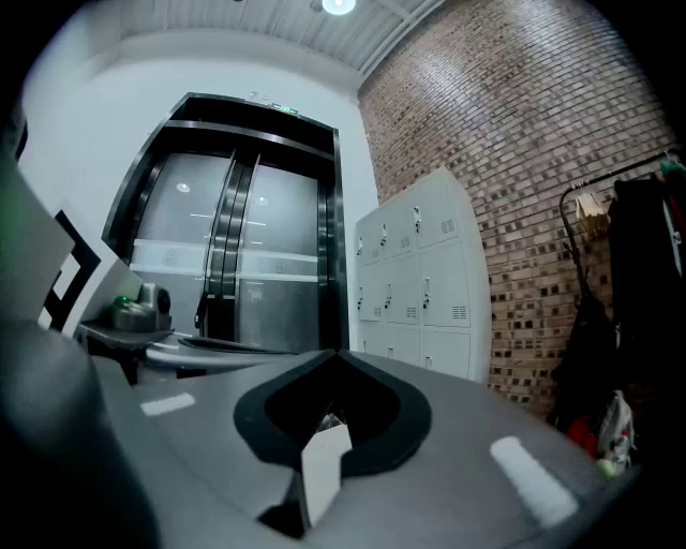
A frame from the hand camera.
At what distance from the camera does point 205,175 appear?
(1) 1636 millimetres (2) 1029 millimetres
2
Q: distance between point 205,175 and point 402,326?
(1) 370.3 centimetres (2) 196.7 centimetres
2
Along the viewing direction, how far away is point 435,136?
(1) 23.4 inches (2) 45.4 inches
2
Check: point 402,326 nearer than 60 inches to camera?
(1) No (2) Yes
2
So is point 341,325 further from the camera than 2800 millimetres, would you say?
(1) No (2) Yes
1
